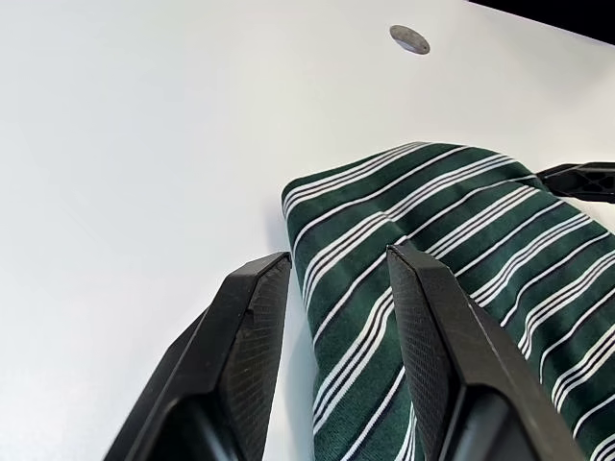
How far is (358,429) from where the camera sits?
5.34 inches

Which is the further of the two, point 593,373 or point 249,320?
point 593,373

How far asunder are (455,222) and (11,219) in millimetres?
271

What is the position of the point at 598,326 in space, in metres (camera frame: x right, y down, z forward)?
(0.199, 0.056, 0.204)

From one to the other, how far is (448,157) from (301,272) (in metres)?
0.153

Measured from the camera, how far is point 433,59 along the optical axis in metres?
0.361

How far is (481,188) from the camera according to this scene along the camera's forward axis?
0.731 ft

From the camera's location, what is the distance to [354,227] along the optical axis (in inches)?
7.22

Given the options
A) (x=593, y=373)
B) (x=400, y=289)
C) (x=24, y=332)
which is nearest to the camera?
(x=400, y=289)

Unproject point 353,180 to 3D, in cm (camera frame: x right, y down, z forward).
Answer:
(2.6, -4.8, 20.7)

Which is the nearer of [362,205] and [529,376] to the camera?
[529,376]

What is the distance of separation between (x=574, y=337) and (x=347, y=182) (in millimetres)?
189

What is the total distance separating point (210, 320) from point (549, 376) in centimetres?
23.3

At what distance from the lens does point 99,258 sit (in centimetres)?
16.3

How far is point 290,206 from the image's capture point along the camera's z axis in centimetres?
18.5

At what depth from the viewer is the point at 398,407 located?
14.1cm

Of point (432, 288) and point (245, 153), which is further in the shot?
point (245, 153)

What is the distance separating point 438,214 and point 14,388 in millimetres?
254

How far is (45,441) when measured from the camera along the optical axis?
125 mm

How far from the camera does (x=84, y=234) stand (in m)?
0.166

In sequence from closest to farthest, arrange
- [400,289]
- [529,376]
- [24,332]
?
[529,376], [400,289], [24,332]

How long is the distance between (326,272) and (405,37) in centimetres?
36.1

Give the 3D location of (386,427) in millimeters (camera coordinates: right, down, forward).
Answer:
(33, 85, 137)
